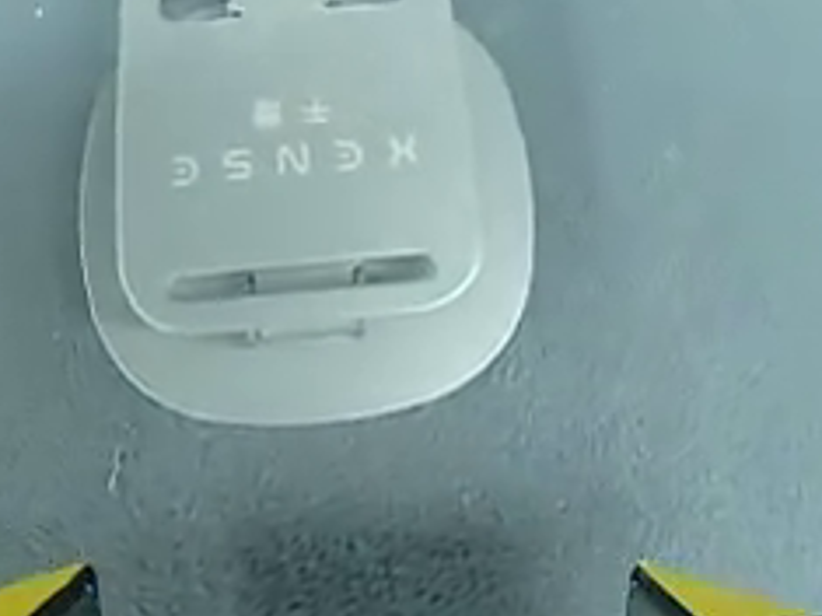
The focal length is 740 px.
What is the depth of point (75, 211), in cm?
13.9
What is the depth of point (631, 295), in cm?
13.8
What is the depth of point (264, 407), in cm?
13.5
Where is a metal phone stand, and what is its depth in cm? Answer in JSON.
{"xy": [302, 183], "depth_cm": 11.6}
